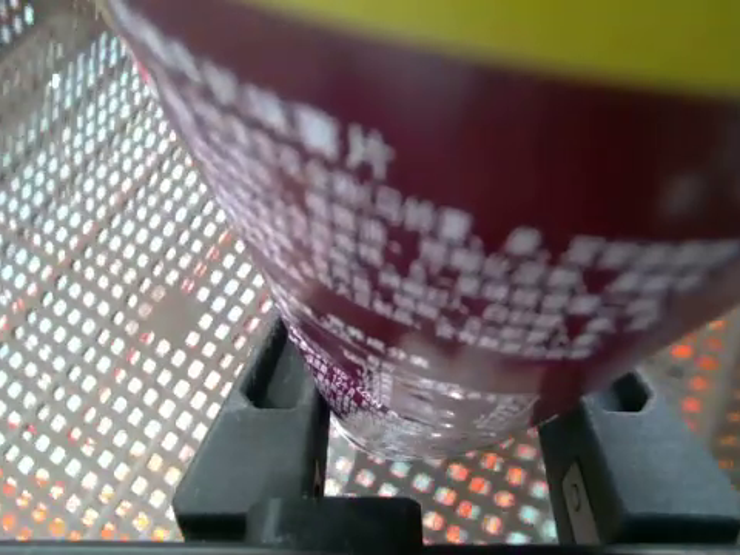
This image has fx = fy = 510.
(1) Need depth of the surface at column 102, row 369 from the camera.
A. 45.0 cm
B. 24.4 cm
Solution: B.
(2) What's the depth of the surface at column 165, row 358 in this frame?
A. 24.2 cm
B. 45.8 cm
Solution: A.
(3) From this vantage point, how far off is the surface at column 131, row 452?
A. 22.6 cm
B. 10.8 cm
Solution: A.
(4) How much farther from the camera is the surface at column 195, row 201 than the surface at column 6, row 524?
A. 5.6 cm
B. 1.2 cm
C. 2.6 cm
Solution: A.
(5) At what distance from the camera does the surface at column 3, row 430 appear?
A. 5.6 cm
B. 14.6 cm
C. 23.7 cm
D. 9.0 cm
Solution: C.
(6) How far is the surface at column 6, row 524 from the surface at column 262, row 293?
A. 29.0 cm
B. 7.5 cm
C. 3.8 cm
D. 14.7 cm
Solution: D.
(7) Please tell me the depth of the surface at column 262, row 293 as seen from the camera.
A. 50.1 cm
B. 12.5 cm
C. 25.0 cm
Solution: C.
